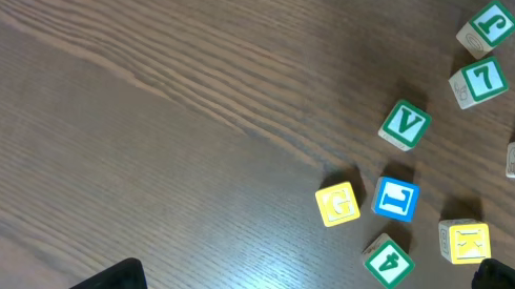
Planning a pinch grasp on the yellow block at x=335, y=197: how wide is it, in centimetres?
Roughly 3.0 centimetres.
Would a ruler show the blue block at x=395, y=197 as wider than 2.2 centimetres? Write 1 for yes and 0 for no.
1
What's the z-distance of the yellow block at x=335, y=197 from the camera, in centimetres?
Roughly 27.6 centimetres.
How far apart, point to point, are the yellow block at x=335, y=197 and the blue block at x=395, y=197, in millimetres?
Roughly 47 millimetres.
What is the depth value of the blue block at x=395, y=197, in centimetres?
Roughly 27.1 centimetres.
